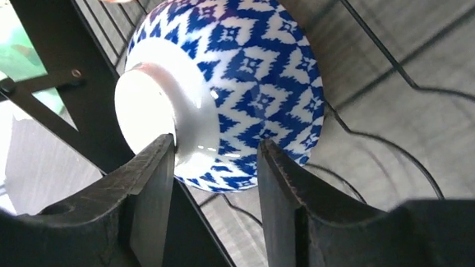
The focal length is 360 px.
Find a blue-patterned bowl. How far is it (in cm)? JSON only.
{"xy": [219, 85], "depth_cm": 14.5}
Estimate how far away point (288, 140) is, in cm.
15.4
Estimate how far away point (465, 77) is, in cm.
14.0
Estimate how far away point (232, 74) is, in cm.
14.3
